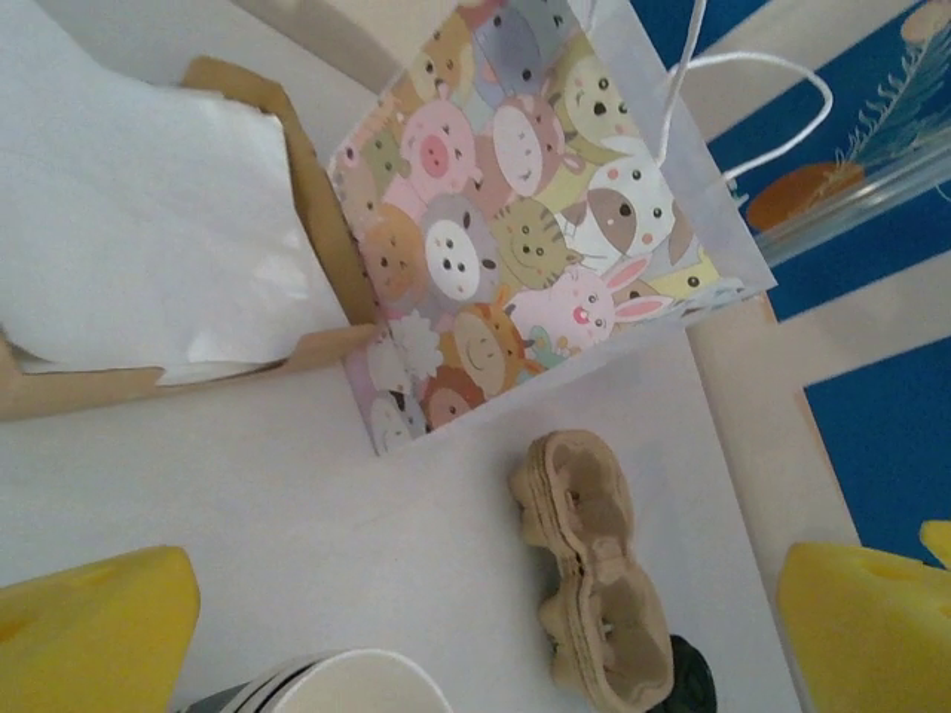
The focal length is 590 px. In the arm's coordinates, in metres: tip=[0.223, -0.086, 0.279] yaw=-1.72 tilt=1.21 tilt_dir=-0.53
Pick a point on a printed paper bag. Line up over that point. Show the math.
Printed paper bag: at (523, 233)
Where the gripper would land: (57, 690)
Offset right in the image ~ 0.106 m
Offset up in the image ~ 0.213 m
Image right, in the arm's axes = (cos(yaw), sin(yaw)) = (cos(-1.72), sin(-1.72)) = (-0.149, -0.989)
Image up, in the arm's axes = (-sin(yaw), cos(yaw)) = (0.989, -0.149)
Move = offset right * image right + offset up * image up = 0.106 * (-0.149, -0.989) + 0.213 * (0.989, -0.149) = (0.195, -0.137) m
New position = tip + move = (0.223, -0.086) + (0.195, -0.137) = (0.418, -0.223) m
Distance to move = sqrt(0.195**2 + (-0.137)**2) = 0.238 m
Already lined up (within 0.02 m)? 0.238 >= 0.02, so no
